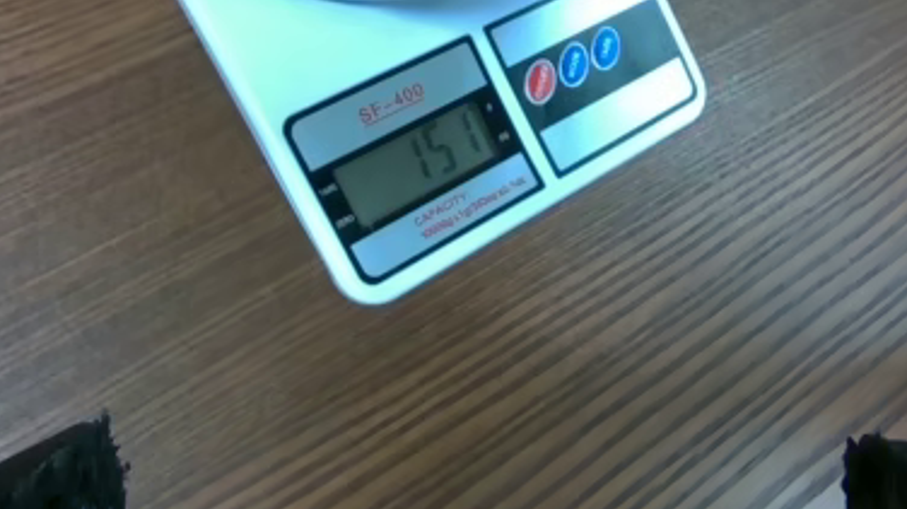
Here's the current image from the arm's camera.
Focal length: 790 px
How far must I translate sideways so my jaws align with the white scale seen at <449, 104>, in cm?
Left 1.7 centimetres.
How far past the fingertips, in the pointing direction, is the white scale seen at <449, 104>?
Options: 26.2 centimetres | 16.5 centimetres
16.5 centimetres
